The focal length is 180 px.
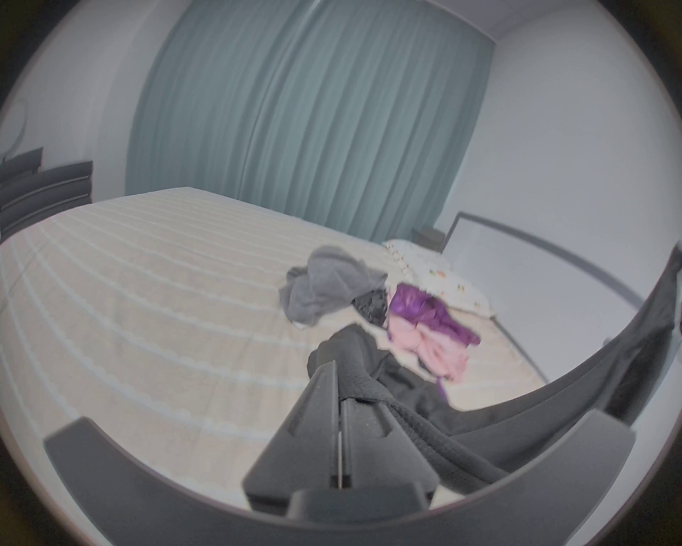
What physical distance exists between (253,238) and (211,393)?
21.85 inches

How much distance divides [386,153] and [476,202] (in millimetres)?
760

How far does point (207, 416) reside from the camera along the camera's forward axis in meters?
0.154

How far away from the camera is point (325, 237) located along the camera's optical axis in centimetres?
96.7

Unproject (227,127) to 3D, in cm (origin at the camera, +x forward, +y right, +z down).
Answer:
(111.0, -91.8, -118.1)

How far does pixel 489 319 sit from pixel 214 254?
3.698 feet

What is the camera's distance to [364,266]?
478mm

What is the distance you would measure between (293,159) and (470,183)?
4.501 feet

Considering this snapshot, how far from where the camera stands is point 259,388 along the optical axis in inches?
8.48

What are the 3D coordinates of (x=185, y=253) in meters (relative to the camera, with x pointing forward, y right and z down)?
(0.400, -0.414, -0.052)

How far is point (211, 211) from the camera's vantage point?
73.6 centimetres

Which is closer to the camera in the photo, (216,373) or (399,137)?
(216,373)

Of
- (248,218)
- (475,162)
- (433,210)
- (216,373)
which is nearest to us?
(216,373)

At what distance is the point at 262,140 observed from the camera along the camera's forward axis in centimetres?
119.1

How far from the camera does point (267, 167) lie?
1.291 m

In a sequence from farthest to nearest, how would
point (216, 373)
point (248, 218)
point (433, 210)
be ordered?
point (433, 210), point (248, 218), point (216, 373)

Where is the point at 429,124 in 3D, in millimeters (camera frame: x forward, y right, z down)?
(1154, 725, -1200)

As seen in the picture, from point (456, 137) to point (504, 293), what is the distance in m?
1.352

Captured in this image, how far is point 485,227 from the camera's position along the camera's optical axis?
0.910m

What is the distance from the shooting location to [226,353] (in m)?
0.239

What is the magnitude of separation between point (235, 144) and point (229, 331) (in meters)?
1.600

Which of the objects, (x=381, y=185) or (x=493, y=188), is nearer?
(x=493, y=188)
